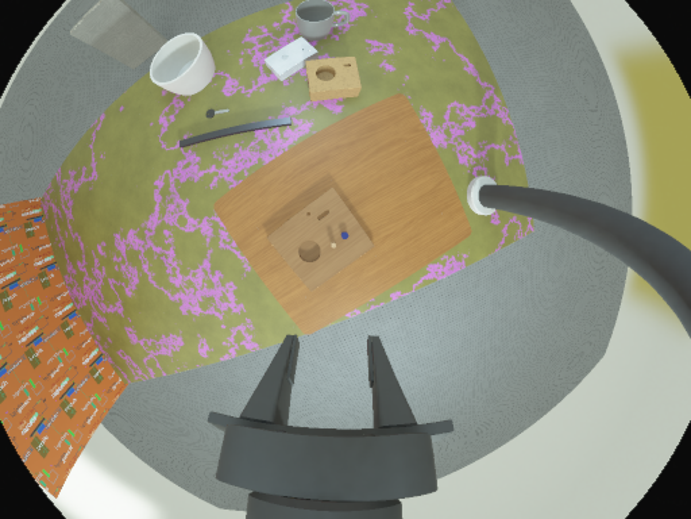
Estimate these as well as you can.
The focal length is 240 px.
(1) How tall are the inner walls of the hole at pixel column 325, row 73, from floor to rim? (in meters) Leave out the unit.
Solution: 0.03
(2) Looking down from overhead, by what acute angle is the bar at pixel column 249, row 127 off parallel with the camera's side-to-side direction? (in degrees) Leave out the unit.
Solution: 4
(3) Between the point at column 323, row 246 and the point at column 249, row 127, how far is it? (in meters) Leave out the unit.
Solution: 0.28
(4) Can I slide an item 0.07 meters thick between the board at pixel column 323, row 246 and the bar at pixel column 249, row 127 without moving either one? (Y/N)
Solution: Y
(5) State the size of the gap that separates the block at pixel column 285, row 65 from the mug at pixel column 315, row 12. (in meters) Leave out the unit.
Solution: 0.01
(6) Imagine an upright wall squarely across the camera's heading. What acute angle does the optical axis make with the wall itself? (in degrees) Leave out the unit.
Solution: 17
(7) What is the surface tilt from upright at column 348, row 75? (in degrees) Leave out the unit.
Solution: 90
